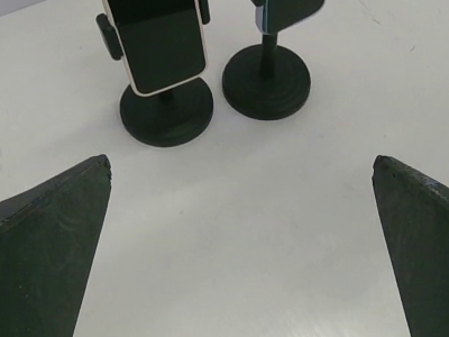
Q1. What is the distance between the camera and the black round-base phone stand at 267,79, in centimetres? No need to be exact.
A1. 55 cm

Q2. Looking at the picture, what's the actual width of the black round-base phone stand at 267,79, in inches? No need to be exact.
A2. 4 in

